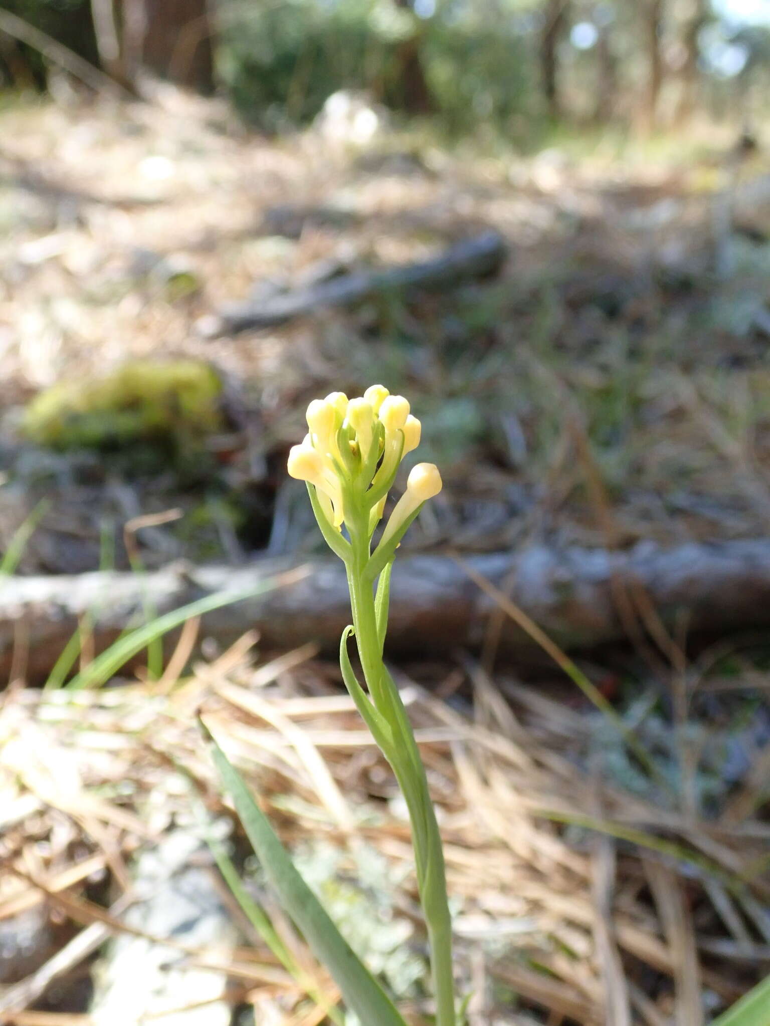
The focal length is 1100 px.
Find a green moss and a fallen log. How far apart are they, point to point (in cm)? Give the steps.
Green moss: at (130, 409), depth ≈ 94.2 cm
Fallen log: at (361, 287), depth ≈ 121.8 cm
Difference across the image ≈ 25.0 cm
Depth difference = 121.8 − 94.2 = 27.6 cm
Total distance = √(difference across the image² + depth difference²) = √(25.0² + 27.6²) = 37.2 cm
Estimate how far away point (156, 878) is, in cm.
60.3
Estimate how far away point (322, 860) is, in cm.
61.2
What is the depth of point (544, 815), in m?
0.646
